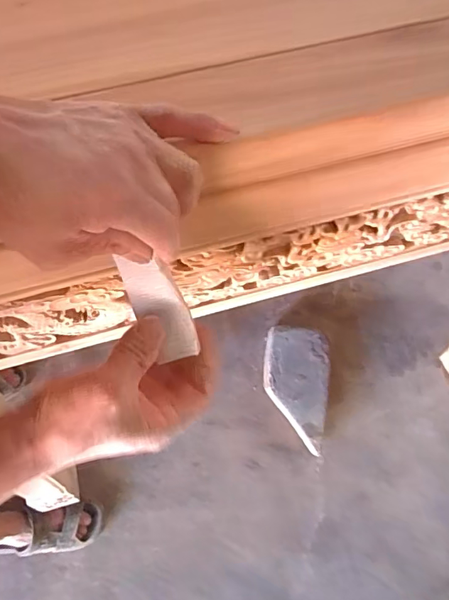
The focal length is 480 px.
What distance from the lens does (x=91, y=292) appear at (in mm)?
409

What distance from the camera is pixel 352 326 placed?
47.89 inches

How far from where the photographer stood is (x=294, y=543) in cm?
109.3

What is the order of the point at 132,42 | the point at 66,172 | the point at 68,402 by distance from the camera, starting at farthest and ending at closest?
the point at 132,42
the point at 68,402
the point at 66,172

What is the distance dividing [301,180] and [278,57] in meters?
0.086

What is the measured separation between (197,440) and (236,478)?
0.134 meters

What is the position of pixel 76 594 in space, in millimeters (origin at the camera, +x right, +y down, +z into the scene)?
(-328, 648, 1024)

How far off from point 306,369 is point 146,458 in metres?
0.432

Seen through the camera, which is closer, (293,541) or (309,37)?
(309,37)

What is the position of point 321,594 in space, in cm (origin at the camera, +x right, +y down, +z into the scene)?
(22.1, 67.6, 110.3)

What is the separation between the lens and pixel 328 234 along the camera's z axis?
0.448 meters

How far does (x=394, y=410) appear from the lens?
1.222 metres

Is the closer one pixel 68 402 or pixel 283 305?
pixel 68 402

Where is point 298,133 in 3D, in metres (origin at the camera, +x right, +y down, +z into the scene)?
(0.046, -0.105, 0.307)

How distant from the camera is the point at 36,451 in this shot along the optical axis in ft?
0.961

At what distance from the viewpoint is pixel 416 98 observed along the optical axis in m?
0.325

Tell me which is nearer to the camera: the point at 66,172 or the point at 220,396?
the point at 66,172

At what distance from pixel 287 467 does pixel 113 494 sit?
418 millimetres

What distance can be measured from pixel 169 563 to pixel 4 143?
3.527 ft

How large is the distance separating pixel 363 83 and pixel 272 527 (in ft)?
3.409

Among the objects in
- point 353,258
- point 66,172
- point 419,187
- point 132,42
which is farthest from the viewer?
point 353,258

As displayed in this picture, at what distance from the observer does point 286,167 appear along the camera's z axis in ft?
1.107

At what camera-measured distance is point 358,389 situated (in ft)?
4.033
